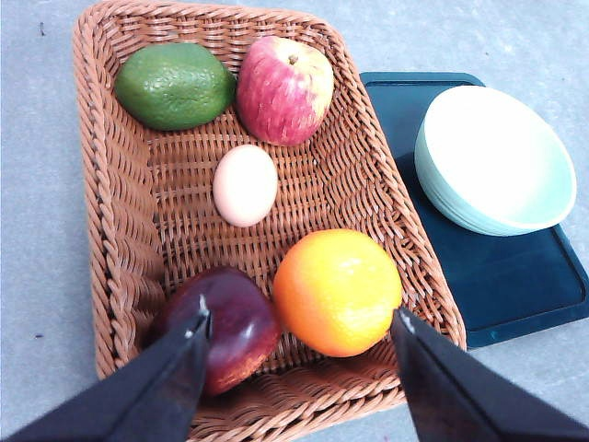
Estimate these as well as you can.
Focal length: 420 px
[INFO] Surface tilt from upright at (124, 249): 21°
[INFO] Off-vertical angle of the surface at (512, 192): 50°
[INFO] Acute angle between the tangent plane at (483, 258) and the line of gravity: 89°
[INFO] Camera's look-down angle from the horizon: 59°
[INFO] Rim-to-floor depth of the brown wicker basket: 0.055 m
